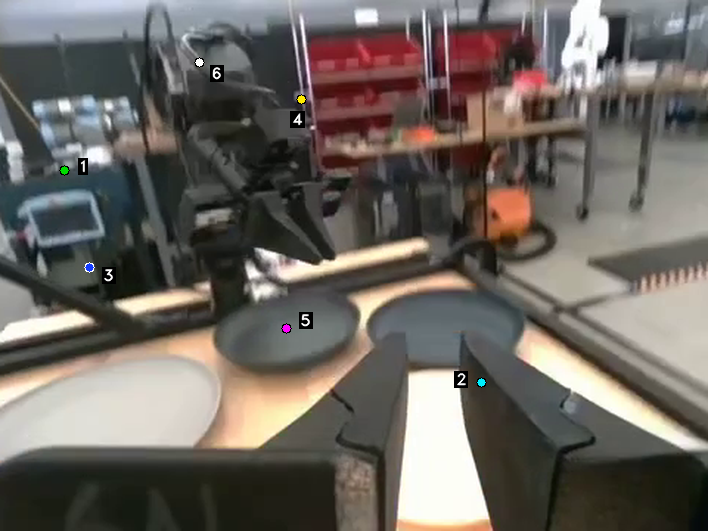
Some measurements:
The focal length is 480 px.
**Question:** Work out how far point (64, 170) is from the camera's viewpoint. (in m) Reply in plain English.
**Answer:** 2.15 meters.

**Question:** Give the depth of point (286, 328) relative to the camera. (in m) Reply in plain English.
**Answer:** The depth is 0.63 meters.

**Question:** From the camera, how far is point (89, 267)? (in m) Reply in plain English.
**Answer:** 2.36 meters, roughly.

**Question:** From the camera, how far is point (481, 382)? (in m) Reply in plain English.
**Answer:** 0.09 meters or so.

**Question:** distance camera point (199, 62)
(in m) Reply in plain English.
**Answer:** 0.43 meters.

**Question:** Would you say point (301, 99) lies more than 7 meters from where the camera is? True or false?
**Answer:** False

